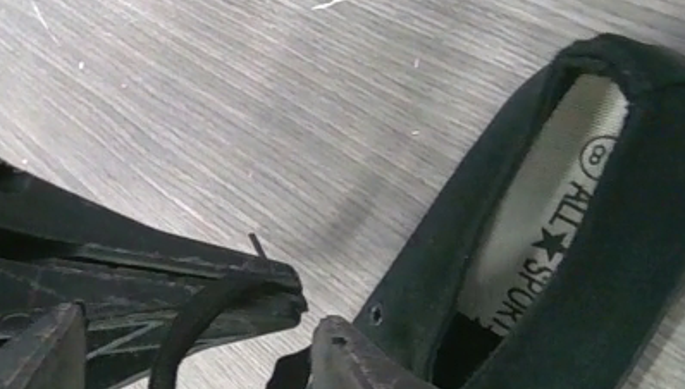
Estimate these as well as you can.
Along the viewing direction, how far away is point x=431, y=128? Looks like 27.2 cm.
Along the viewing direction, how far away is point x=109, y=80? Looks like 36.5 cm.
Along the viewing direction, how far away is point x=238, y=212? Looks like 32.1 cm.
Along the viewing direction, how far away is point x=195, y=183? Looks like 33.4 cm.
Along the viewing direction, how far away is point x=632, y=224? Looks like 18.9 cm.
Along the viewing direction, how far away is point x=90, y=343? Looks like 17.8 cm.
